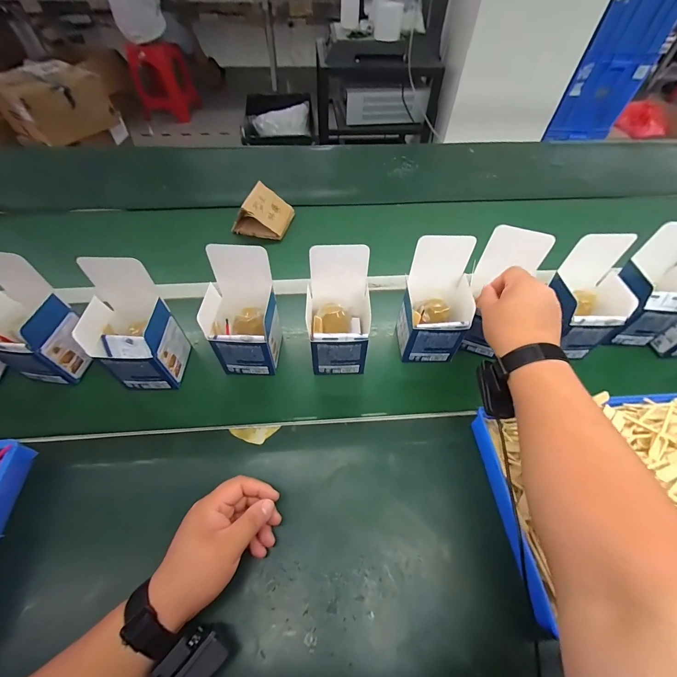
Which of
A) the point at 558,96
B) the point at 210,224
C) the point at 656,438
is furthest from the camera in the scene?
the point at 558,96

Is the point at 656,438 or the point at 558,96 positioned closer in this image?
the point at 656,438

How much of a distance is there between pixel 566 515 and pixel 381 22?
2.399 metres

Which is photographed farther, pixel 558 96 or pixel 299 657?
pixel 558 96

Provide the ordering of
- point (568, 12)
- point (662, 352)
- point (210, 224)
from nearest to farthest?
point (662, 352) < point (210, 224) < point (568, 12)

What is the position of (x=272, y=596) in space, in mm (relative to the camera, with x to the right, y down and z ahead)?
(-70, 276, 336)

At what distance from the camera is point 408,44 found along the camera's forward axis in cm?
170.3

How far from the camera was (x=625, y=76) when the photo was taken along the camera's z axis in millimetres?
1776

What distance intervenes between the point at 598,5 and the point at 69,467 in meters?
2.644

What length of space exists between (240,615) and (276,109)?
285.1cm

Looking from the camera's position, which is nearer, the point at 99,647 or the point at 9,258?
the point at 99,647

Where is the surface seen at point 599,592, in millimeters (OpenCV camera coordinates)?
(185, 180, 223)

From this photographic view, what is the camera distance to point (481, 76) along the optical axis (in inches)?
68.74

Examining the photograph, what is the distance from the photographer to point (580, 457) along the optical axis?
260 mm

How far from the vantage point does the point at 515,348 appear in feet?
1.137

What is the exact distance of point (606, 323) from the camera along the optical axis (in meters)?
0.456

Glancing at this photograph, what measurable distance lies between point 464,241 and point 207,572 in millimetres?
478

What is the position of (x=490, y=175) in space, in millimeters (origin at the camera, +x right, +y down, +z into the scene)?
(415, -444, 858)

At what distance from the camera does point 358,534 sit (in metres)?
0.377

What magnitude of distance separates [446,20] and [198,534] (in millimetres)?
2507

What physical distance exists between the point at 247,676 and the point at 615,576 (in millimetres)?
322

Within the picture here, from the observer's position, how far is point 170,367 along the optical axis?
1.488ft

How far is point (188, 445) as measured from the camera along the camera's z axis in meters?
0.429
